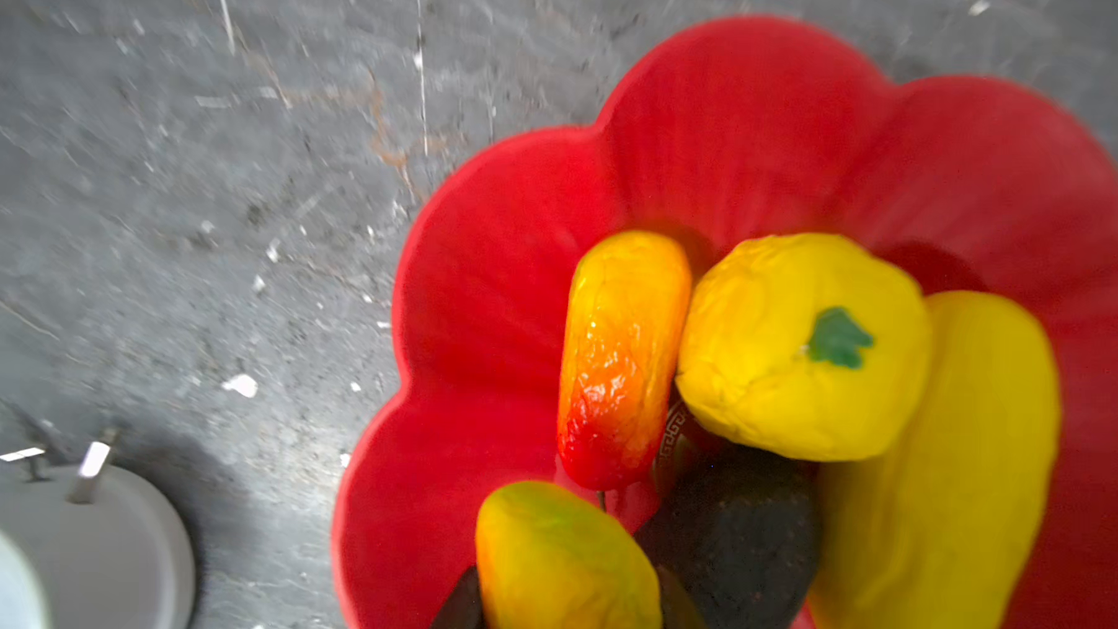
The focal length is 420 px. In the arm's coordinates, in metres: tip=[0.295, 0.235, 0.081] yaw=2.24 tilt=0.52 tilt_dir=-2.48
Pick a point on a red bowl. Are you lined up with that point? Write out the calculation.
Red bowl: pixel (754, 133)
Spot straight below the gripper: (575, 583)
Error right in the image ≈ 0.058 m
Error up in the image ≈ 0.115 m
Image right, in the arm's axes = (cos(yaw), sin(yaw)) = (cos(2.24), sin(2.24)) = (-0.620, 0.784)
Image up, in the arm's axes = (-sin(yaw), cos(yaw)) = (-0.784, -0.620)
Move = error right * image right + error up * image up = 0.058 * (-0.620, 0.784) + 0.115 * (-0.784, -0.620) = (-0.126, -0.026) m
New position = tip + move = (0.295, 0.235) + (-0.126, -0.026) = (0.169, 0.209) m
Length of the move = sqrt((-0.126)^2 + (-0.026)^2) = 0.129 m
Lined up (within 0.02 m)? 0.129 >= 0.02, so no
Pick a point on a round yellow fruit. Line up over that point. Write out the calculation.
Round yellow fruit: pixel (803, 352)
Spot straight below the gripper: (575, 583)
Error right in the image ≈ 0.057 m
Error up in the image ≈ 0.049 m
Image right, in the arm's axes = (cos(yaw), sin(yaw)) = (cos(2.24), sin(2.24)) = (-0.620, 0.784)
Image up, in the arm's axes = (-sin(yaw), cos(yaw)) = (-0.784, -0.620)
Move = error right * image right + error up * image up = 0.057 * (-0.620, 0.784) + 0.049 * (-0.784, -0.620) = (-0.074, 0.014) m
New position = tip + move = (0.295, 0.235) + (-0.074, 0.014) = (0.221, 0.249) m
Length of the move = sqrt((-0.074)^2 + 0.014^2) = 0.075 m
Lined up before the move (within 0.02 m)? 0.075 >= 0.02, so no
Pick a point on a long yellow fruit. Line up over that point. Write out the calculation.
Long yellow fruit: pixel (932, 512)
Spot straight below the gripper: (575, 583)
Error right in the image ≈ 0.096 m
Error up in the image ≈ 0.008 m
Image right, in the arm's axes = (cos(yaw), sin(yaw)) = (cos(2.24), sin(2.24)) = (-0.620, 0.784)
Image up, in the arm's axes = (-sin(yaw), cos(yaw)) = (-0.784, -0.620)
Move = error right * image right + error up * image up = 0.096 * (-0.620, 0.784) + 0.008 * (-0.784, -0.620) = (-0.066, 0.070) m
New position = tip + move = (0.295, 0.235) + (-0.066, 0.070) = (0.229, 0.305) m
Length of the move = sqrt((-0.066)^2 + 0.070^2) = 0.096 m
Lined up before the move (within 0.02 m)? 0.096 >= 0.02, so no
